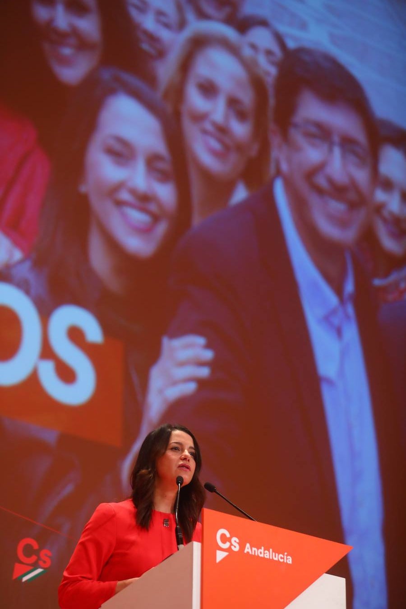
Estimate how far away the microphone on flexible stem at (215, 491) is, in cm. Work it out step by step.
Opposite edges: (204, 483), (255, 519)
Actual size ~ 19.4 cm
Size in pixels = sqrt((255 - 204)**2 + (519 - 483)**2) = 62 px
Focal length ~ 1690 px
Distance from the camera = focal length * actual size / size in pixels = 1690 * 19.4 / 62 = 528.8 cm
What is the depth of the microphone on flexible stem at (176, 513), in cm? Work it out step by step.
Opposite edges: (178, 476), (179, 548)
Actual size ~ 22.2 cm
Size in pixels = sqrt((179 - 178)**2 + (548 - 476)**2) = 72 px
Distance from the camera = focal length * actual size / size in pixels = 1690 * 22.2 / 72 = 521.1 cm
